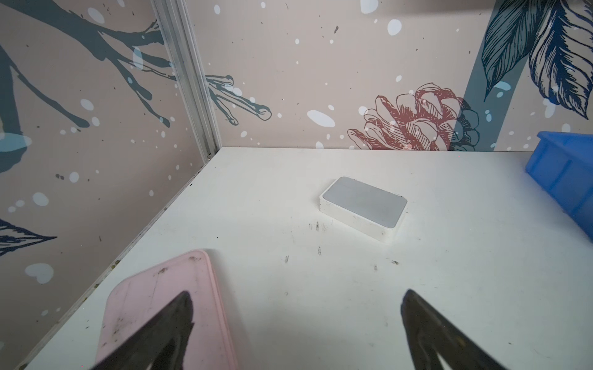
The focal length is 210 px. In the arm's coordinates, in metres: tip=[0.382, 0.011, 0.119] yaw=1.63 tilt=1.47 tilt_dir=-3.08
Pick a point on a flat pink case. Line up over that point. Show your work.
Flat pink case: pixel (154, 287)
Going straight down, the gripper lands: below the image
Error right in the image ~ -0.131 m
Error up in the image ~ 0.057 m
Image right, in the arm's axes = (cos(yaw), sin(yaw)) = (cos(1.63), sin(1.63)) = (-0.059, 0.998)
Image up, in the arm's axes = (-sin(yaw), cos(yaw)) = (-0.998, -0.059)
Move = error right * image right + error up * image up = -0.131 * (-0.059, 0.998) + 0.057 * (-0.998, -0.059) = (-0.049, -0.134) m
Goal = tip + move = (0.382, 0.011) + (-0.049, -0.134) = (0.333, -0.123) m
Distance to move = sqrt((-0.049)**2 + (-0.134)**2) = 0.143 m
Lined up before the move (within 0.02 m)? 0.143 >= 0.02, so no
